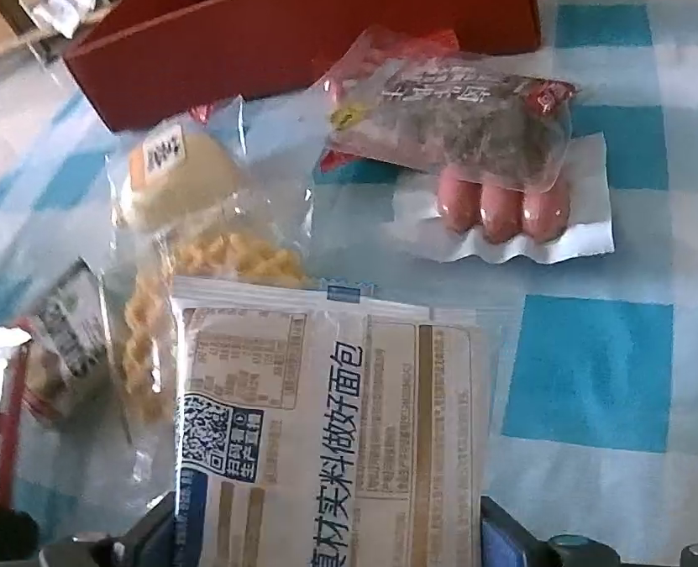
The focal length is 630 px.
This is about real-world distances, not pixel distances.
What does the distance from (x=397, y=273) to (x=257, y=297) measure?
0.104 metres

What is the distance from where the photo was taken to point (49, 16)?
1261 mm

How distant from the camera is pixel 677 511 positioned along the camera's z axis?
15.7 cm

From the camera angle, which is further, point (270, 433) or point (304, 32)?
point (304, 32)

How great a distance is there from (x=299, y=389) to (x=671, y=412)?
0.120m

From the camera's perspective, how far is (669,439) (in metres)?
0.171

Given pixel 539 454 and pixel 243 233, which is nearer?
pixel 539 454

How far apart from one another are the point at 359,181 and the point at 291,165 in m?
0.043

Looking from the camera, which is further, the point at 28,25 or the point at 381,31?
the point at 28,25

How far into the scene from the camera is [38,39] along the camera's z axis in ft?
4.569

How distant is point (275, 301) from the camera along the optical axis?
14.9cm

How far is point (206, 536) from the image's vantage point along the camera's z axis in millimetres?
115

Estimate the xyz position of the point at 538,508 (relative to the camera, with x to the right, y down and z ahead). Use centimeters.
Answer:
(5.8, 6.6, 17.3)

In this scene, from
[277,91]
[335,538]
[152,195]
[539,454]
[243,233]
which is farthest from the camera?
[277,91]

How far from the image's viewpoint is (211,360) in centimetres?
13.9

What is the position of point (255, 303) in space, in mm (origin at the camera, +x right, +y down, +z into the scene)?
(-22, 5, 149)

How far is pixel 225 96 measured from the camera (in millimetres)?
367

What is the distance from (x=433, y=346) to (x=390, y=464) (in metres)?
0.031

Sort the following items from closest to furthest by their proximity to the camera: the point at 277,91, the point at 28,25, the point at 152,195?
1. the point at 152,195
2. the point at 277,91
3. the point at 28,25

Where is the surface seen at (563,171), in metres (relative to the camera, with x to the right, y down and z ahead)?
(0.085, -0.046, 0.239)

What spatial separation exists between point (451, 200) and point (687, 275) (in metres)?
0.094

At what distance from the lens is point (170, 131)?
290 millimetres

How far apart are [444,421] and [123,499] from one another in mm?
152
